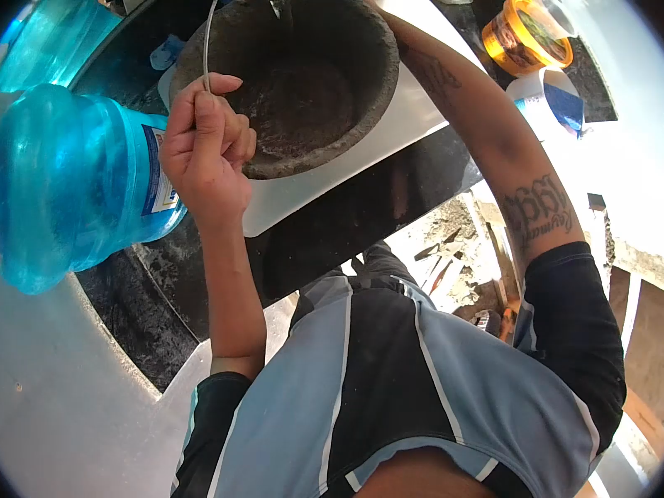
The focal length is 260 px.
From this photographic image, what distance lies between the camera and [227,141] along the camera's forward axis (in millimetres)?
170

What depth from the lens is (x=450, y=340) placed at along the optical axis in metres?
0.243

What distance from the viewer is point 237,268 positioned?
25.8 centimetres

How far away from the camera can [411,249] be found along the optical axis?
55.19 inches

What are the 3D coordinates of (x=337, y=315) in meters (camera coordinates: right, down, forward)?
(0.008, 0.098, 0.371)

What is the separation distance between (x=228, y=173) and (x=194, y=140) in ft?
0.124

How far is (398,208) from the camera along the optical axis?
0.711 m

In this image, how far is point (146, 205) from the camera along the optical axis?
301 millimetres

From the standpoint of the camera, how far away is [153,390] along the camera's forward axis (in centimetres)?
33.4

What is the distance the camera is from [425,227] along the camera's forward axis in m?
1.381

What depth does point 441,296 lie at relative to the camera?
4.721 feet

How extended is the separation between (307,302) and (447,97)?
40.9cm

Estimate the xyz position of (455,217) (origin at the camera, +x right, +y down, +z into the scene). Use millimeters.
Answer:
(726, -189, 1371)

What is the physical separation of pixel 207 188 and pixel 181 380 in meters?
0.477

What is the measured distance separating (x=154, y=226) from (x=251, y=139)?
1.006 ft

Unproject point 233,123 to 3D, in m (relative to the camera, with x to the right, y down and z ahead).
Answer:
(-0.075, -0.097, 0.169)
